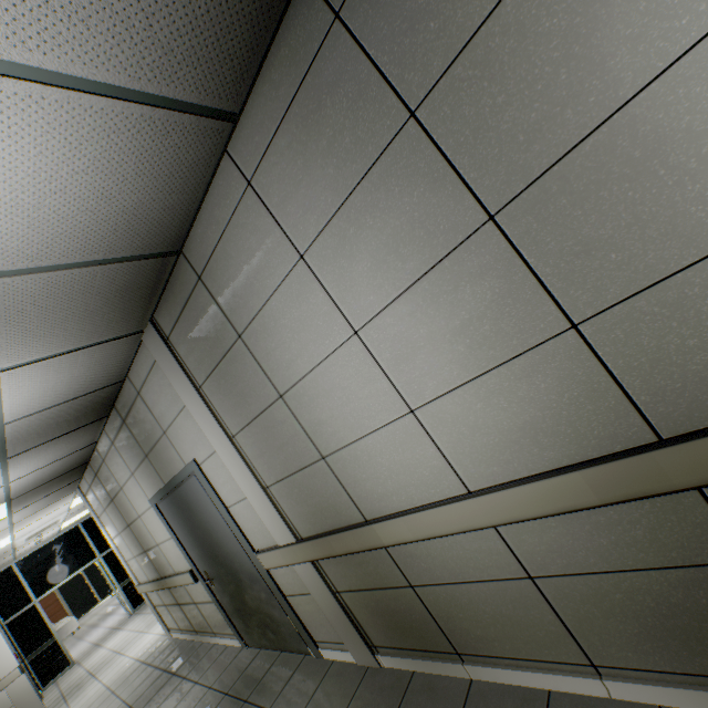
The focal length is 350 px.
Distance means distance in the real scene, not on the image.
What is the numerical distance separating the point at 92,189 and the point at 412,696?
3456 millimetres

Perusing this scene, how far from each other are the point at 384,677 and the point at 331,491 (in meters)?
1.53

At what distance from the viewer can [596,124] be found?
1.05 meters

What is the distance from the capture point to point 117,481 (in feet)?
17.0

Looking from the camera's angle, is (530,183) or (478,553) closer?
(530,183)

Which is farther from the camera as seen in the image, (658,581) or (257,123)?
(257,123)

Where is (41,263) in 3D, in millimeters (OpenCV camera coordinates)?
(-1564, -451, 1771)

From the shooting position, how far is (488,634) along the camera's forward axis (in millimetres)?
2004

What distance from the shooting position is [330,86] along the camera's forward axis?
1.46 metres

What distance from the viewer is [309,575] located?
113 inches

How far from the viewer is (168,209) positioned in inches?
78.0

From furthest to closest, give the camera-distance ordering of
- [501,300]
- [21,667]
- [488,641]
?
[21,667] > [488,641] > [501,300]

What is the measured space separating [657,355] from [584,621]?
4.32 ft

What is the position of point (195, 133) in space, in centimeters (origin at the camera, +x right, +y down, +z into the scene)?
(-75, -104, 166)

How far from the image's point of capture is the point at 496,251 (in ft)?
4.32

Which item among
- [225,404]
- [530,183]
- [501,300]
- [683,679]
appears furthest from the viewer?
[225,404]

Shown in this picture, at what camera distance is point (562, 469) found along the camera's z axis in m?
1.41

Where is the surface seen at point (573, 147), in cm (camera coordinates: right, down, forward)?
(68, -64, 109)

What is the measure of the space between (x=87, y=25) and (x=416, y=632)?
3.39 m

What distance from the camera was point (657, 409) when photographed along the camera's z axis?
1.20 metres

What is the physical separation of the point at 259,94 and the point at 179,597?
660 centimetres

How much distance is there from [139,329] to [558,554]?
3217mm

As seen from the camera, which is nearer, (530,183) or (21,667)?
(530,183)
